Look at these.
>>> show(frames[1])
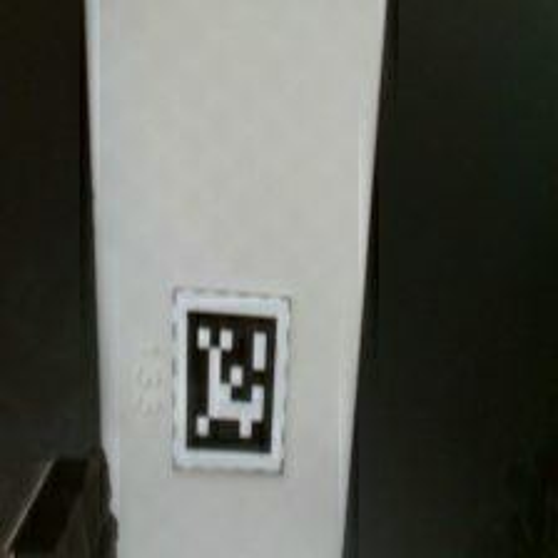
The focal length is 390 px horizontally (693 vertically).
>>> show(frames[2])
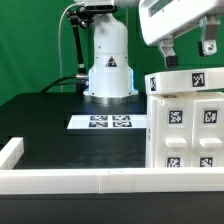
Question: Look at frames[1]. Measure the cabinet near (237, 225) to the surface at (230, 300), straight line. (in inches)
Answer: 0.4 inches

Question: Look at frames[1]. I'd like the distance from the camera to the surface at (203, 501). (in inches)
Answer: 3.6 inches

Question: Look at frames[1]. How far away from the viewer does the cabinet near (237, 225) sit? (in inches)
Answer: 3.3 inches

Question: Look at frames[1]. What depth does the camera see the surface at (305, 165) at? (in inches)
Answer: 3.2 inches

